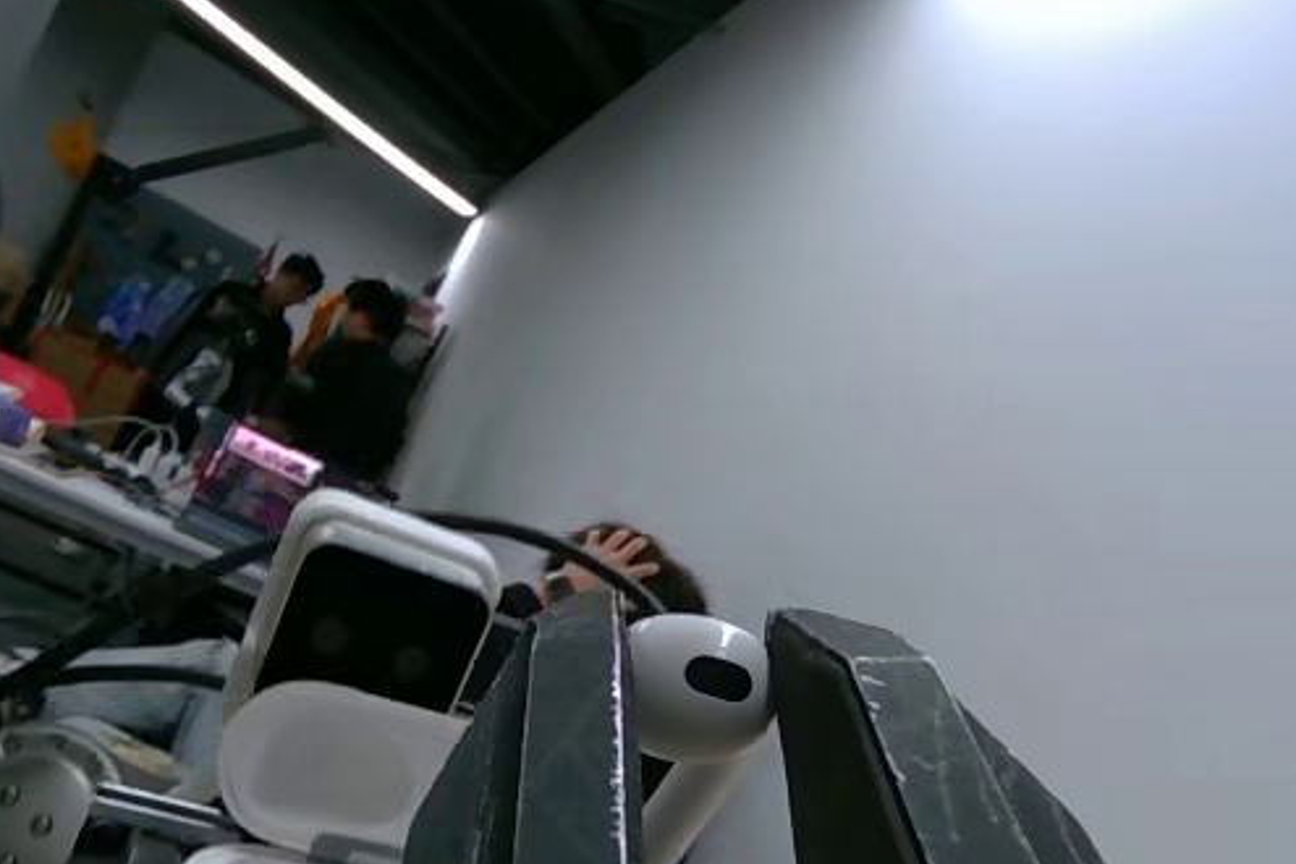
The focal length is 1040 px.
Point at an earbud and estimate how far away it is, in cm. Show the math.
Location: (702, 668)
Opposite edges: (695, 616), (707, 759)
Apparent span = sqrt((707 - 695)^2 + (759 - 616)^2) = 144 px
Actual span ≈ 1.4 cm
Distance from the camera = focal length * actual span / apparent span = 1040 * 1.4 / 144 = 10.1 cm
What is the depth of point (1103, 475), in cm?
103.2
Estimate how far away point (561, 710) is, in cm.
7.4
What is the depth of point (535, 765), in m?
0.068
